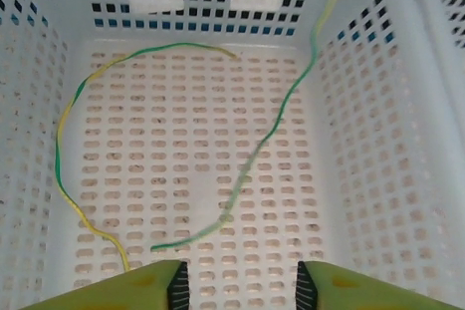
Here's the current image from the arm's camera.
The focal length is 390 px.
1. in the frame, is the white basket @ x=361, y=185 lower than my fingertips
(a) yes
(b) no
b
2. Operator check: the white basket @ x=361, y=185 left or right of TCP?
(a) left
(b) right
b
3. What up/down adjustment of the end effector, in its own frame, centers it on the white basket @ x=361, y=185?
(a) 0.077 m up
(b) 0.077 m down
b
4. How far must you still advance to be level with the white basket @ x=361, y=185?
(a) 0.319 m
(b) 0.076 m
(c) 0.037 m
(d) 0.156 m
d
